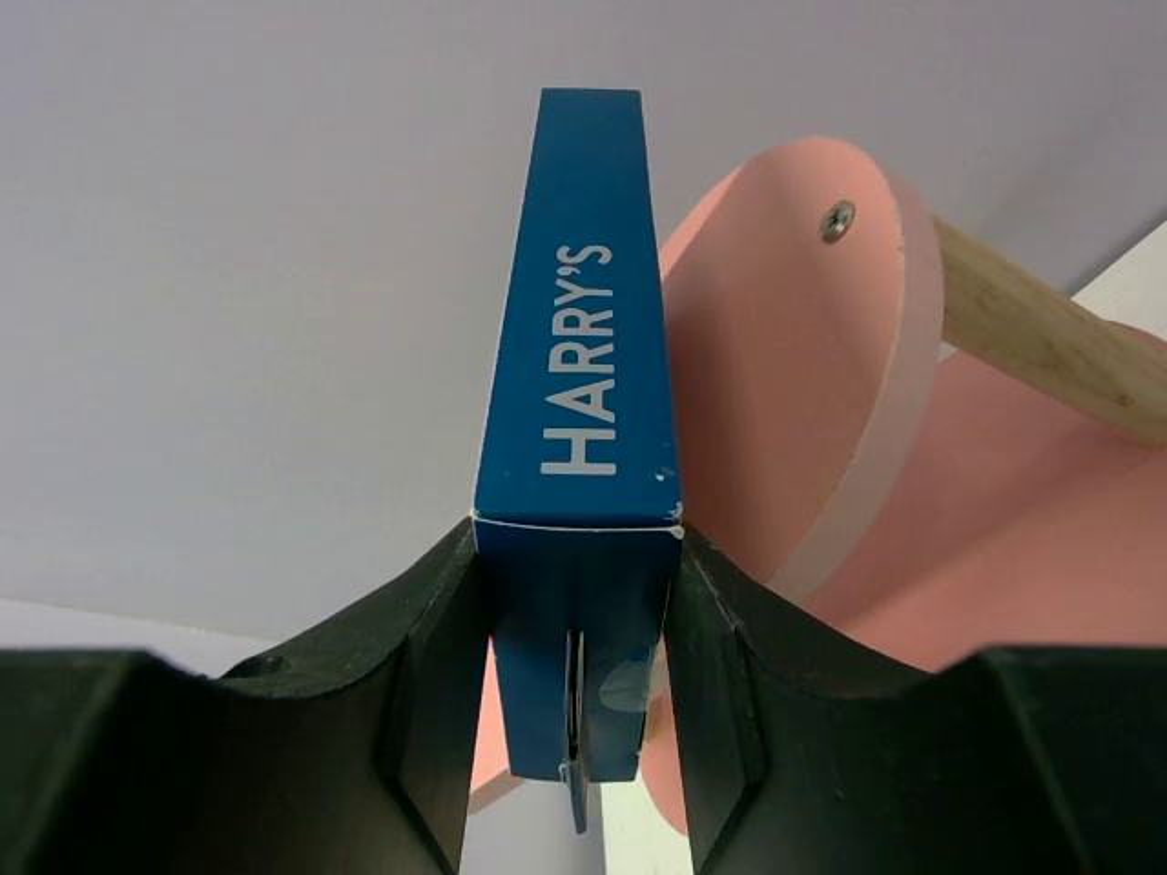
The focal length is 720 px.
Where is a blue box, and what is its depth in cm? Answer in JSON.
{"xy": [577, 500], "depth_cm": 11.6}
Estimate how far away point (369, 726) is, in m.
0.06
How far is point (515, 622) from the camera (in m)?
0.13
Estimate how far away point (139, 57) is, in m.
0.37
